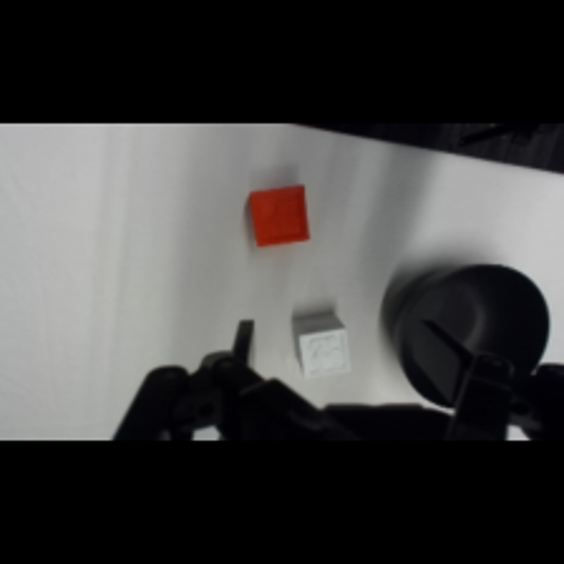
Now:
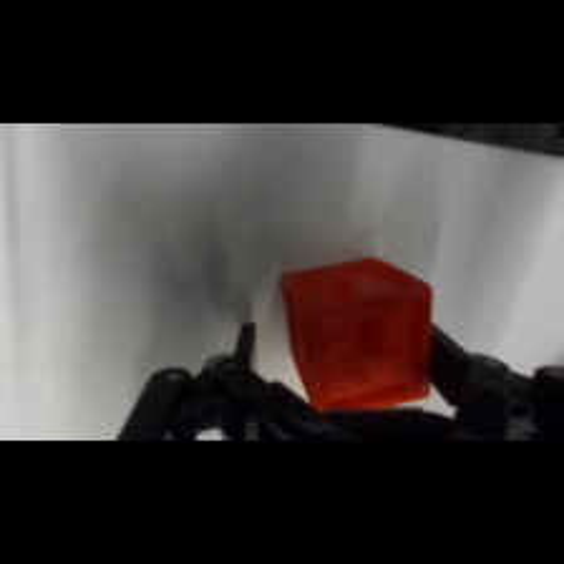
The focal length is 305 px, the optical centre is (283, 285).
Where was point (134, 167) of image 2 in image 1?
[193, 140]
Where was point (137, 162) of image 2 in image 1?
[194, 138]
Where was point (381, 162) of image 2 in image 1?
[299, 142]
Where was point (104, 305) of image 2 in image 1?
[174, 201]
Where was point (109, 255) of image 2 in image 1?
[179, 178]
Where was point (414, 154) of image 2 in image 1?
[315, 139]
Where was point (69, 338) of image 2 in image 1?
[157, 216]
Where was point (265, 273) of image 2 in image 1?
[246, 191]
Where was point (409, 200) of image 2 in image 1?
[314, 160]
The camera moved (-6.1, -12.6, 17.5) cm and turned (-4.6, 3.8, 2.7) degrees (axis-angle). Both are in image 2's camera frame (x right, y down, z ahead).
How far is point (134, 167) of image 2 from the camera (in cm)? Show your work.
Match in image 1: (193, 140)
Lens distortion: small
With the camera's turn undone = (193, 140) rotated by (4.6, -3.8, -2.7) degrees = (158, 110)
Disparity in y = 110 − 167 = -57 px
Pixels from centre = 110 − 285 = -175 px
Depth = (focal length × move down − pixels from centre × move ahead) / disparity = (305 × (-12.6) − (-175) × 17.5) / (-57) = (-3843 − (-3062.5)) / (-57) = -780.5 / (-57) = 13.7 cm
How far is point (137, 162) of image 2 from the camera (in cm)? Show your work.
Match in image 1: (194, 138)
Lens distortion: small
With the camera's turn undone = (194, 138) rotated by (4.6, -3.8, -2.7) degrees = (159, 108)
Disparity in y = 108 − 162 = -54 px
Pixels from centre = 108 − 285 = -177 px
Depth = (focal length × move down − pixels from centre × move ahead) / disparity = (305 × (-12.6) − (-177) × 17.5) / (-54) = (-3843 − (-3097.5)) / (-54) = -745.5 / (-54) = 13.8 cm
